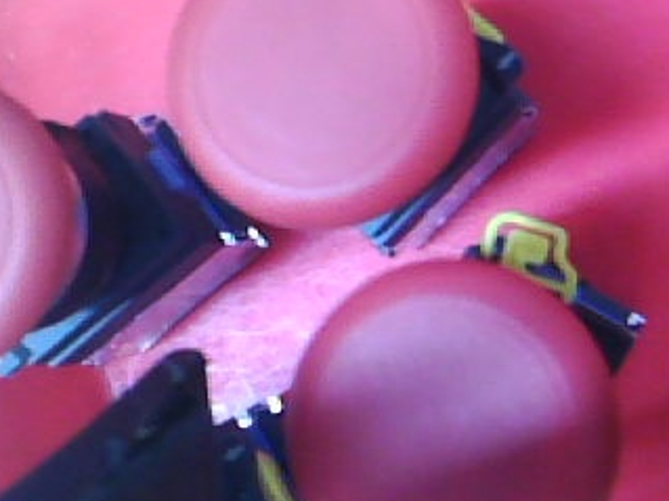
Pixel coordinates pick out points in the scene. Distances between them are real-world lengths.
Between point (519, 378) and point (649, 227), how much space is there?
0.08 metres

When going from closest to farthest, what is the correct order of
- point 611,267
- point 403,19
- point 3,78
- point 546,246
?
point 403,19
point 546,246
point 611,267
point 3,78

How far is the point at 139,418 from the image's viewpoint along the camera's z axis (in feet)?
0.33

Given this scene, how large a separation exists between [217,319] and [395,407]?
0.09 meters

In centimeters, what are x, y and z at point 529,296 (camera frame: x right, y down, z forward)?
(2.2, 0.5, 11.7)

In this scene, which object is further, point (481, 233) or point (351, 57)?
point (481, 233)

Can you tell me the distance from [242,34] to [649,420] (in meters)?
0.11

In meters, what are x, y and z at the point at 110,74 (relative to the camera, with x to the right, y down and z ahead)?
(-0.045, -0.035, 0.212)

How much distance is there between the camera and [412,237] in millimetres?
183

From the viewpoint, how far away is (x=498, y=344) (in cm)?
11.6

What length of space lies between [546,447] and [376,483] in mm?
19

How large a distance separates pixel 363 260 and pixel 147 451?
0.346 feet

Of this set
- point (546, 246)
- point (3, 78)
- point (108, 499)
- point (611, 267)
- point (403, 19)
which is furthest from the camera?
point (3, 78)

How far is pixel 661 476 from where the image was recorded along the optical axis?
18.4 cm

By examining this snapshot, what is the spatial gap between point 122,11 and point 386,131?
0.11 m

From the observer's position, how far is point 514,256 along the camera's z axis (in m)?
0.15

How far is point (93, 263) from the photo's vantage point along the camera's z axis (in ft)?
0.52

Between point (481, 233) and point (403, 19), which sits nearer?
point (403, 19)

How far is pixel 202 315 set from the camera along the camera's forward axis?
0.675 ft

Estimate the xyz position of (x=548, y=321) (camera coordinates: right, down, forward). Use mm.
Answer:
(24, 8, 116)

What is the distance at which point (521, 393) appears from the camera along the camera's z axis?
115 millimetres

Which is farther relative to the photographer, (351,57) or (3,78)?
(3,78)

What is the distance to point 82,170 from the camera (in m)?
0.15
